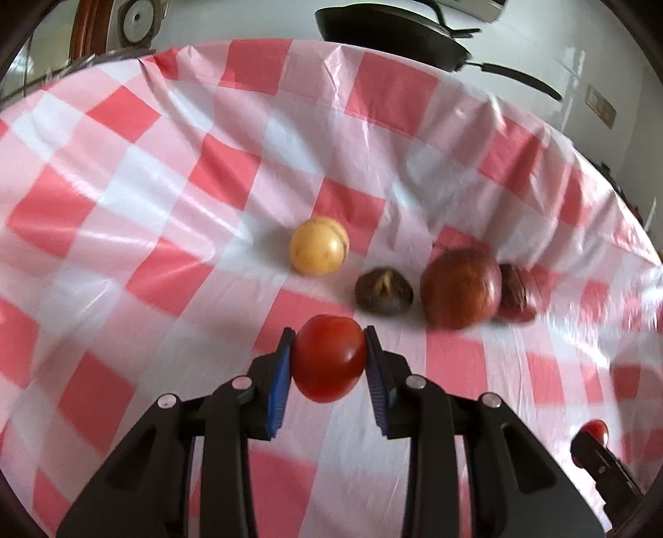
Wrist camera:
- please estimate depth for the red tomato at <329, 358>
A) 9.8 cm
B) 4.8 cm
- A)
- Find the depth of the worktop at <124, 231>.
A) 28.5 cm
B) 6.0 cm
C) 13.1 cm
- C)
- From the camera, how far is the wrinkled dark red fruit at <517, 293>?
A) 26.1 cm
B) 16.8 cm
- B)
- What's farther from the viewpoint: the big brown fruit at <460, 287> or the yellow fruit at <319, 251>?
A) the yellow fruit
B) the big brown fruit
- A)
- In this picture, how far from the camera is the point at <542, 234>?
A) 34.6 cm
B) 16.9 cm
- B)
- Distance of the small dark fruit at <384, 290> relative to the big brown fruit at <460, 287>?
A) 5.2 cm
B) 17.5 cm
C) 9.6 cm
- A)
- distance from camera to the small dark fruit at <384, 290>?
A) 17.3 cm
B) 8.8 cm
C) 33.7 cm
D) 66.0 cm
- A)
